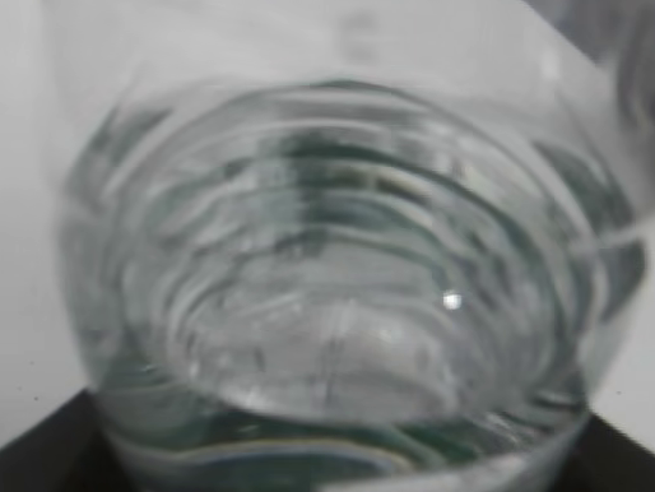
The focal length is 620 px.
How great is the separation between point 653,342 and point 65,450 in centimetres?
17.9

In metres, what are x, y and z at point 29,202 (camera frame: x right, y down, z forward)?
(-0.110, -0.016, 0.230)

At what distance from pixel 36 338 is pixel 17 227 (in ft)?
0.19

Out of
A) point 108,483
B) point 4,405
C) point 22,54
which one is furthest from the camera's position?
point 22,54

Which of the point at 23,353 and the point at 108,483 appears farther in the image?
the point at 23,353

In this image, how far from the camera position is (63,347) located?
176mm

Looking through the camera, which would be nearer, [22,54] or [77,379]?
[77,379]

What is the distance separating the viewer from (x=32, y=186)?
0.24 metres

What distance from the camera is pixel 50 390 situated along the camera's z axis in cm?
16.4

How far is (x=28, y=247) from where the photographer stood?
209mm

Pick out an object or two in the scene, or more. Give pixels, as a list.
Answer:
- bottle (335, 306)

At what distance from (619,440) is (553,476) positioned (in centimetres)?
1.0

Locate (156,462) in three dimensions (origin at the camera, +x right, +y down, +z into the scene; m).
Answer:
(-0.028, 0.035, 0.104)

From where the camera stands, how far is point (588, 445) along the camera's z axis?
82mm

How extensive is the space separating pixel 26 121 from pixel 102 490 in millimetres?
240

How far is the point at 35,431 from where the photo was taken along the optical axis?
3.28 inches

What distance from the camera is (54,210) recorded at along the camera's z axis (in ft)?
0.75

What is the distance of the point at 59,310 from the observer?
0.19 meters
